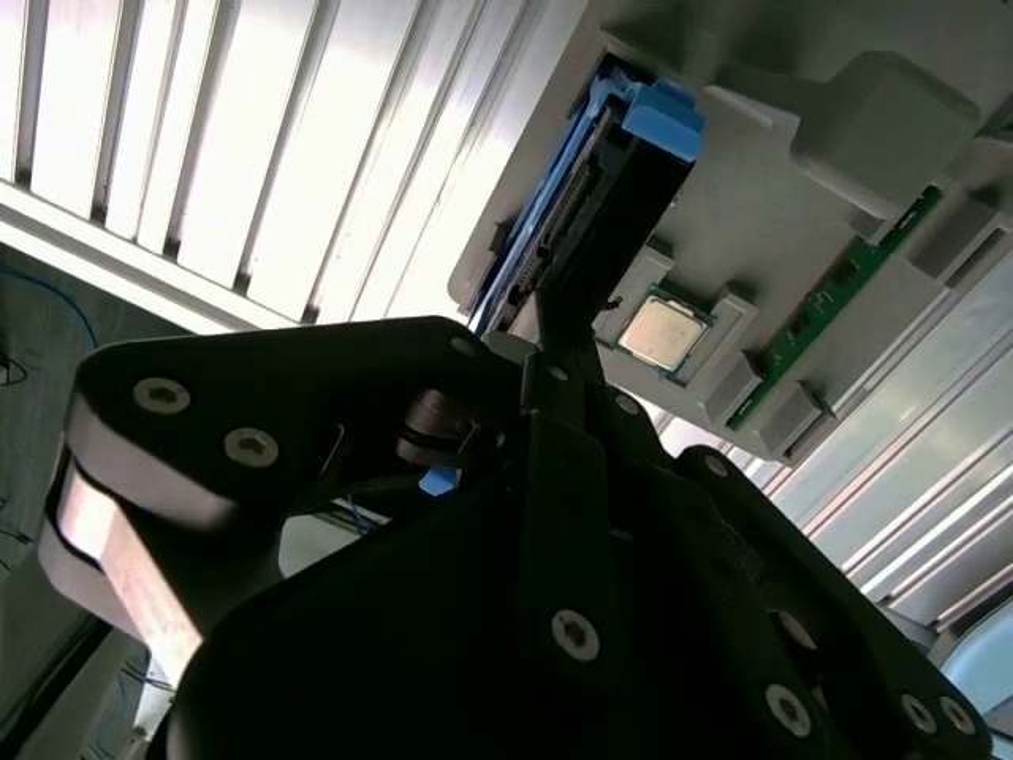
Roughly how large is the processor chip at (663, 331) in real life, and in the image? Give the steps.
True size ≈ 3.1 cm
Opposite edges: (644, 360), (681, 307)
Size in the image = √((681 - 644)² + (360 - 307)²) = 65 px
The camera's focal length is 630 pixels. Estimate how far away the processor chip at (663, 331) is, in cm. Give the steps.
Distance from the camera = focal length · true size / size in the image = 630 · 3.1 / 65 = 30.0 cm
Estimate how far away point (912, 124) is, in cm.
13.5
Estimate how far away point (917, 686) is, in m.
0.086
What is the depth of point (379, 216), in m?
0.307
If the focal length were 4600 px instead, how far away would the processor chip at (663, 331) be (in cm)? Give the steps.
Distance from the camera = focal length · true size / size in the image = 4600 · 3.1 / 65 = 219.4 cm
